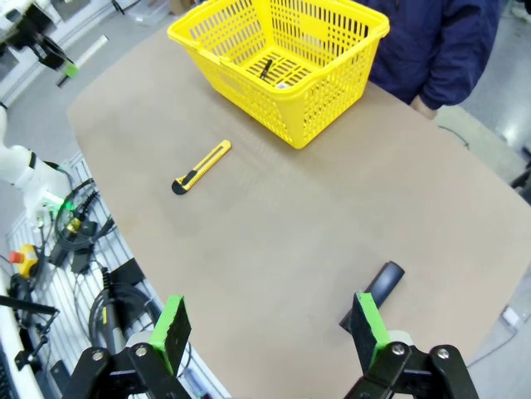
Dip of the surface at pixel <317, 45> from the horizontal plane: 82°
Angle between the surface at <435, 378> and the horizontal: 71°
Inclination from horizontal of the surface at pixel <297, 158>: 0°
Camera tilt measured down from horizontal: 63°
